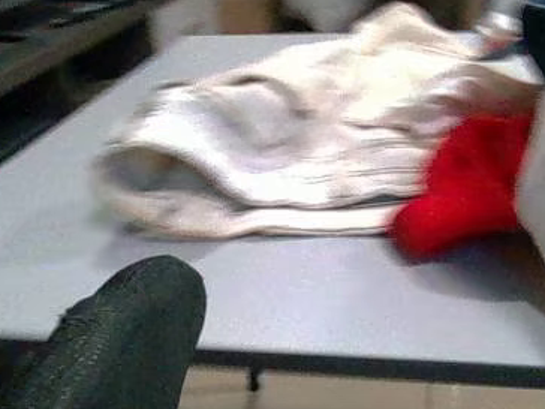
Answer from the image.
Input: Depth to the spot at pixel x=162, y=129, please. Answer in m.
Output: 0.387 meters
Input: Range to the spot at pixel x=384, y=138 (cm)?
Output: 46.6 centimeters
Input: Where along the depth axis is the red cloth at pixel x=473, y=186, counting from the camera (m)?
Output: 0.360 meters
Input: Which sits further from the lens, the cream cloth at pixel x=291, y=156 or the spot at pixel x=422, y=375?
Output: The cream cloth at pixel x=291, y=156
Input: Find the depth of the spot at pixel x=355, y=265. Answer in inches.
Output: 14.2 inches
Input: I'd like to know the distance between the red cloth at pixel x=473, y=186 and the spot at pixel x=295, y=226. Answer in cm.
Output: 11.6 centimeters
